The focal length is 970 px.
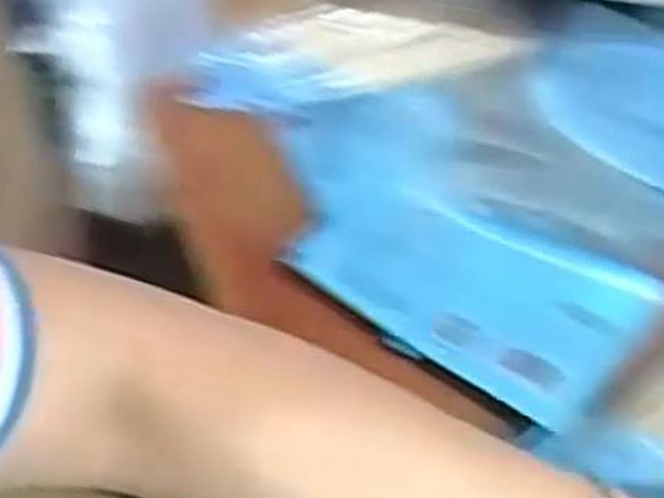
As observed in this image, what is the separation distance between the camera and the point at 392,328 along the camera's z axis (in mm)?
576

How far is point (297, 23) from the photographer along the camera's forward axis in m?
0.75

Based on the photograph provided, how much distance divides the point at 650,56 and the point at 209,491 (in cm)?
50.6

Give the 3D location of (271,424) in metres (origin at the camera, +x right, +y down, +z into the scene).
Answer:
(-0.021, 0.063, 0.354)

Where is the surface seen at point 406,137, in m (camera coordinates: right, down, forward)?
(0.056, -0.080, 0.704)

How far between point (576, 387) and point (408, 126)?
0.823 feet

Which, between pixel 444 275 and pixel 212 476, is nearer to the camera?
pixel 212 476

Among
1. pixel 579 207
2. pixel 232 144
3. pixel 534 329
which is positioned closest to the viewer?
pixel 534 329

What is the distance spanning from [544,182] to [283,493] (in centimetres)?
38.8

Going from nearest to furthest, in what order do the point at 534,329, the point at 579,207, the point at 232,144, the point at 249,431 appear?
1. the point at 249,431
2. the point at 534,329
3. the point at 579,207
4. the point at 232,144

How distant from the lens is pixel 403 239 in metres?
0.64

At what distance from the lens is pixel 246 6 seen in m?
0.74

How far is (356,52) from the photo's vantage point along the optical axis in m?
0.76

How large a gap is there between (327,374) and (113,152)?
2.375 feet

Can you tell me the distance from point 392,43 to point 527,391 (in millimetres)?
328

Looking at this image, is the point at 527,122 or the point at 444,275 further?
the point at 527,122

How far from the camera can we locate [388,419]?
374mm

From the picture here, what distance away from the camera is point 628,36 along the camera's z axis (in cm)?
70.5

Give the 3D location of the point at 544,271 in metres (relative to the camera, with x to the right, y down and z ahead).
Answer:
(0.137, 0.014, 0.609)

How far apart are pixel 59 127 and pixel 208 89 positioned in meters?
0.36

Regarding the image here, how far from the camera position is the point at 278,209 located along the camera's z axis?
2.457 ft

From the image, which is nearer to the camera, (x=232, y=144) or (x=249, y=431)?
(x=249, y=431)

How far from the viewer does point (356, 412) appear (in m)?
0.37
